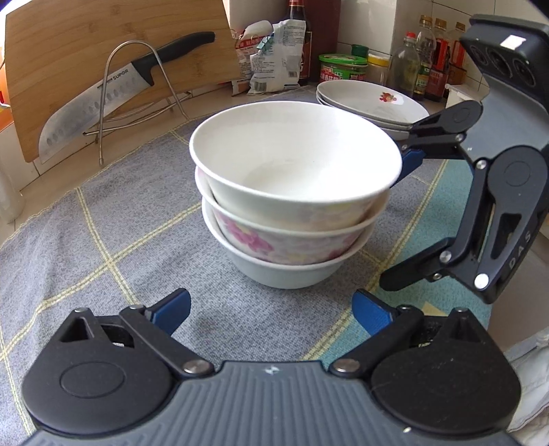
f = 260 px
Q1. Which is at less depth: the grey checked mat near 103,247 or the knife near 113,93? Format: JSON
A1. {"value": "grey checked mat"}

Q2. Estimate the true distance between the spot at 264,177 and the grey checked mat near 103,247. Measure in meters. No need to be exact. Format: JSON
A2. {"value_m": 0.15}

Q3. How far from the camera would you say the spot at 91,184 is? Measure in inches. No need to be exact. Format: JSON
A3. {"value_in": 10}

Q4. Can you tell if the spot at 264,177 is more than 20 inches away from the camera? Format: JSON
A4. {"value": false}

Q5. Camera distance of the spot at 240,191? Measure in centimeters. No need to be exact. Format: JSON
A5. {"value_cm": 9}

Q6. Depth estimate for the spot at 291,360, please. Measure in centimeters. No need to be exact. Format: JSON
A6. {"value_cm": 14}

